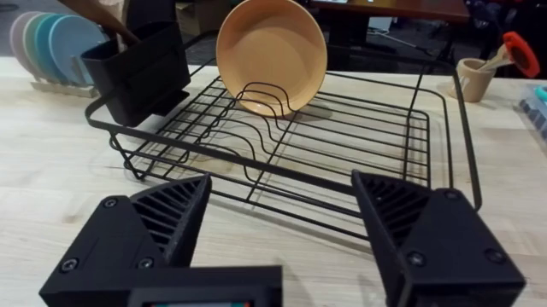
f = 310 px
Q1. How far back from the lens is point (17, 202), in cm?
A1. Close to 36.6 centimetres.

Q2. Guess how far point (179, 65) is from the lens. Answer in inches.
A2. Close to 19.0 inches.

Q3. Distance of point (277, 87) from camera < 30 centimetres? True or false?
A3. False.

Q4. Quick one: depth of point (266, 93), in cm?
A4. Its depth is about 49.7 centimetres.

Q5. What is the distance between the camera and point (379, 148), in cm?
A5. Approximately 44.4 centimetres.

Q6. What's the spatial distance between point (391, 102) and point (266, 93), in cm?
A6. About 22.0 centimetres apart.

